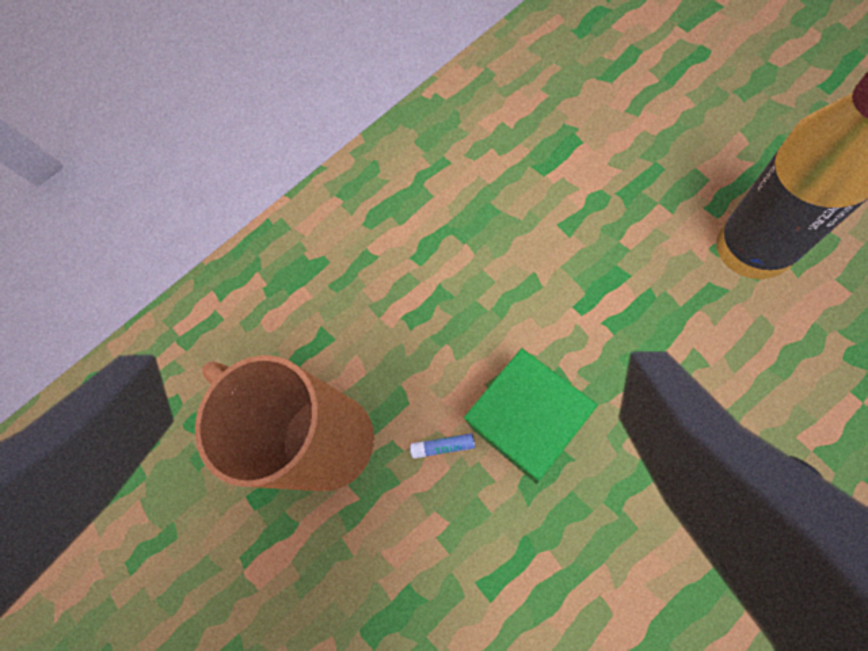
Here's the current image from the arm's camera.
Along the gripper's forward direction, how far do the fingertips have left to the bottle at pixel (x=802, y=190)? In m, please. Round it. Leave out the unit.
0.18

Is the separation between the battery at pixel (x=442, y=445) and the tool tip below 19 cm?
No

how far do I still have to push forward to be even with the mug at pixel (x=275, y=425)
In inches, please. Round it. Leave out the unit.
8

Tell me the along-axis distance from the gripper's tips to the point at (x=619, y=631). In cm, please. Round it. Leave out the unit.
10

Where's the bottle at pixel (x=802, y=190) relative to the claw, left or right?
right

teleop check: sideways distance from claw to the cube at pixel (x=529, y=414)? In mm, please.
right 65

